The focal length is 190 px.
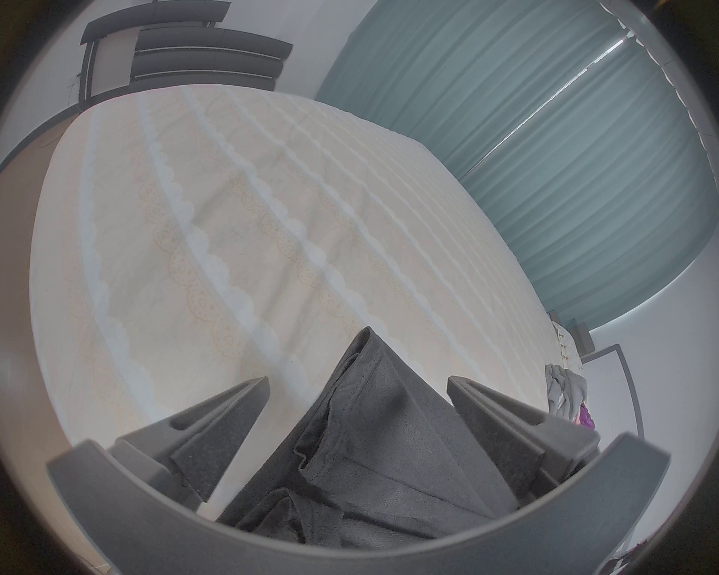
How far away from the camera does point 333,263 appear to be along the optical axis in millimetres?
172

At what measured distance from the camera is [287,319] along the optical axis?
0.128m

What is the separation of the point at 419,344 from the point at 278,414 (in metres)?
0.141

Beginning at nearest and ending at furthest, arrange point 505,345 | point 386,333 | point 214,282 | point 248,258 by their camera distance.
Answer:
1. point 214,282
2. point 248,258
3. point 386,333
4. point 505,345

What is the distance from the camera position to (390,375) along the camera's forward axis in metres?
0.138

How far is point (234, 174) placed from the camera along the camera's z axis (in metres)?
0.152

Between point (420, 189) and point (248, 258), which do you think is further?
point (420, 189)

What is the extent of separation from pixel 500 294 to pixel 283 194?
493 millimetres

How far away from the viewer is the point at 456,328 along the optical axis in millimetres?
234

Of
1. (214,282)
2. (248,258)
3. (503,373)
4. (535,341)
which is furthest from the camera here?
(535,341)

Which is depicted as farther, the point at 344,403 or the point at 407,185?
the point at 407,185

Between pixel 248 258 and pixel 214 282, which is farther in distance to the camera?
pixel 248 258

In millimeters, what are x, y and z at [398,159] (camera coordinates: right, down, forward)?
(104, -343, 459)

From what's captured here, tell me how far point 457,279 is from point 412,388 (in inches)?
8.59

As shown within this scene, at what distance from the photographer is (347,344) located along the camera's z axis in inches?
5.65

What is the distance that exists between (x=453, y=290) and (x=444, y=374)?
0.134 meters

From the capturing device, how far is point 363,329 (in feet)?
0.511

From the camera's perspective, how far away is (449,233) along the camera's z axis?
0.379 meters

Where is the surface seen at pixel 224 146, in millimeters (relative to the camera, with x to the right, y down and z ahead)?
(-152, -159, 160)

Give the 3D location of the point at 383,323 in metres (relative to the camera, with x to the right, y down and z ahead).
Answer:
(0.022, 0.032, 0.172)

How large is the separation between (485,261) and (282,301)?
1.695 ft

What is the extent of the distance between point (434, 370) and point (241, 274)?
19.1 centimetres

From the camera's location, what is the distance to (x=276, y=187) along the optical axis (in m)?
0.175
